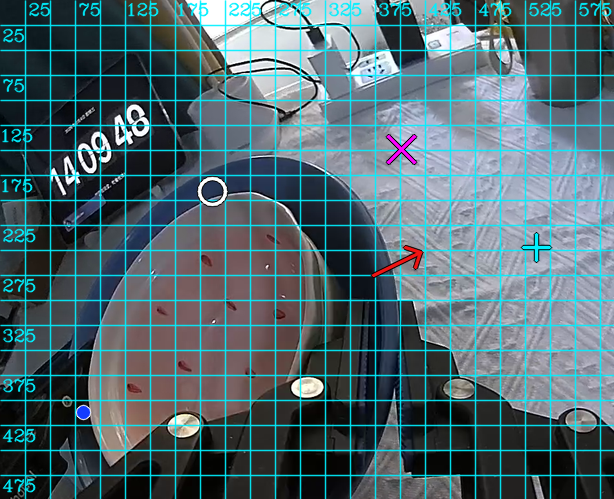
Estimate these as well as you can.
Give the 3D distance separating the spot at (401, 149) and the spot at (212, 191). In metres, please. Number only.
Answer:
0.209
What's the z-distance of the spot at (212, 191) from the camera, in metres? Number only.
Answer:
0.185
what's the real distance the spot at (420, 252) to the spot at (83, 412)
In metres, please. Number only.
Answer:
0.228
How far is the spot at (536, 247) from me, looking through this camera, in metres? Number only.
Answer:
0.221
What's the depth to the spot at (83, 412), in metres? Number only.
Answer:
0.153
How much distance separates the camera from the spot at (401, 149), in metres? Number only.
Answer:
0.338
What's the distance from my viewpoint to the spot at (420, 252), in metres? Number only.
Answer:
0.266
